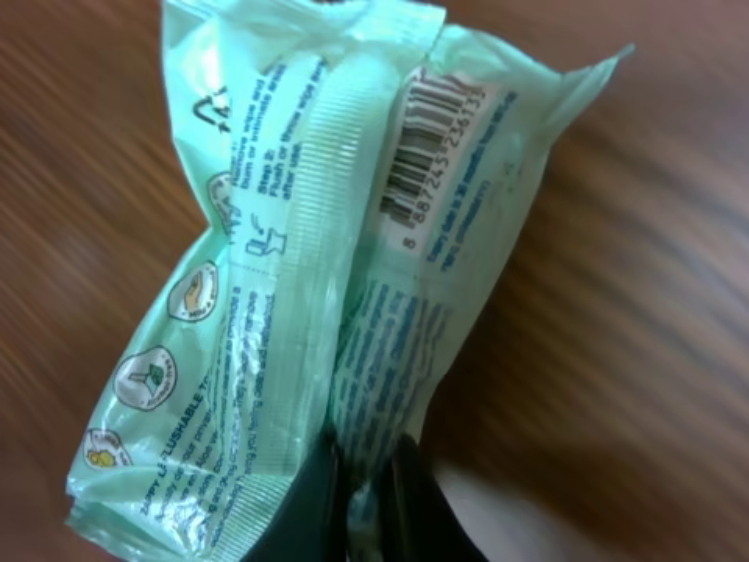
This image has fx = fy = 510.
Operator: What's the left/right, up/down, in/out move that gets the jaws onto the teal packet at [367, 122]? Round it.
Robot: right 0 centimeters, up 6 centimeters, forward 1 centimeter
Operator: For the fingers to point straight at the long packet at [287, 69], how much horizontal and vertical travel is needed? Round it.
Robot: left 1 centimeter, up 7 centimeters
